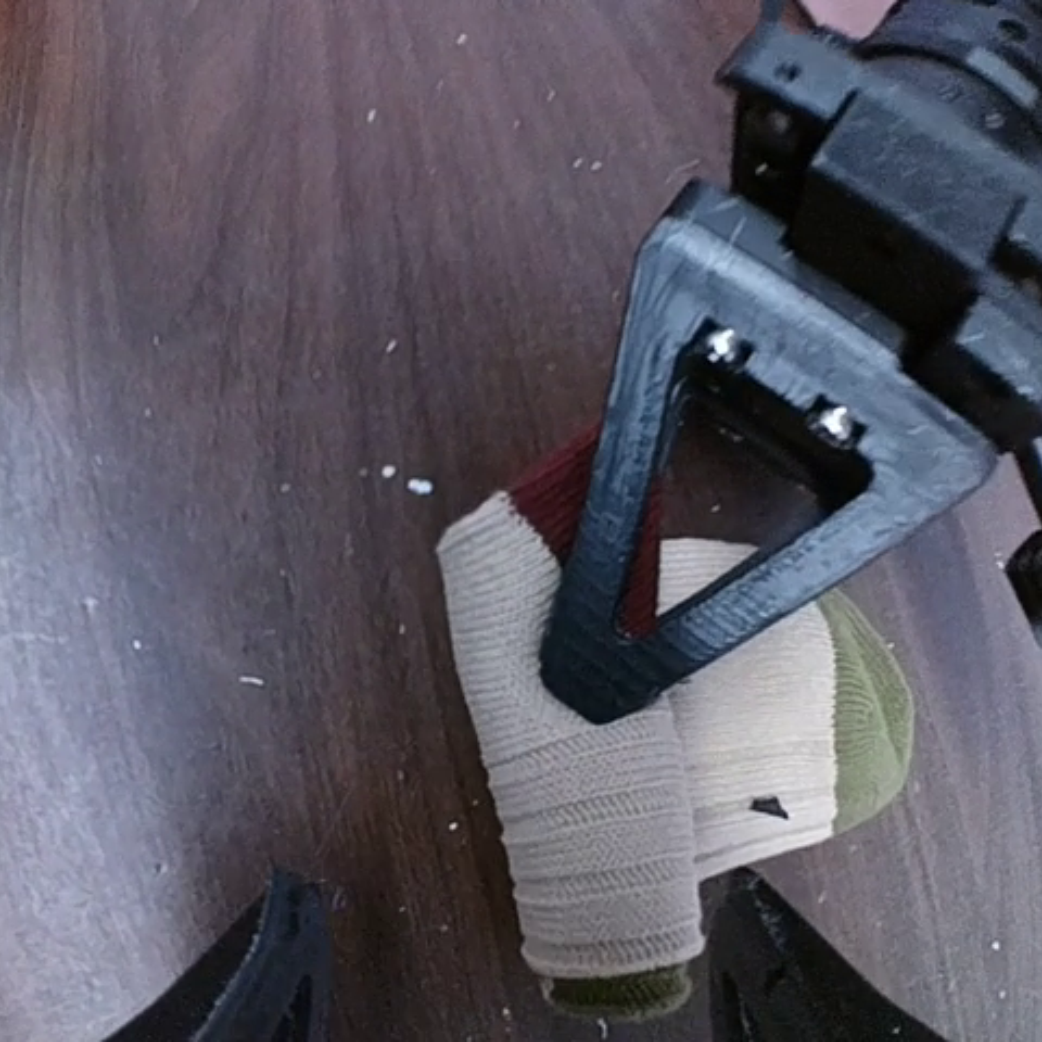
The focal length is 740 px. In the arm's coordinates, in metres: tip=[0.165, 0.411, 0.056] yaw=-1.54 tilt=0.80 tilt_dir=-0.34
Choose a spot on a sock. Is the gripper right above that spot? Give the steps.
Sock: pixel (778, 747)
Spot straight below the gripper: (438, 866)
Offset right in the picture ≈ 0.072 m
Offset up in the picture ≈ 0.020 m
Picture right, in the arm's axes = (cos(yaw), sin(yaw)) = (cos(-1.54), sin(-1.54)) = (0.031, -1.000)
Picture up, in the arm's axes = (-sin(yaw), cos(yaw)) = (1.000, 0.031)
Move = offset right · picture right + offset up · picture up = 0.072 · (0.031, -1.000) + 0.020 · (1.000, 0.031) = (0.022, -0.071) m
Target = tip + move = (0.165, 0.411) + (0.022, -0.071) = (0.187, 0.340) m
Length of the move = √(0.022² + (-0.071)²) = 0.074 m
Lined up (within 0.02 m)? 0.074 ≥ 0.02, so no
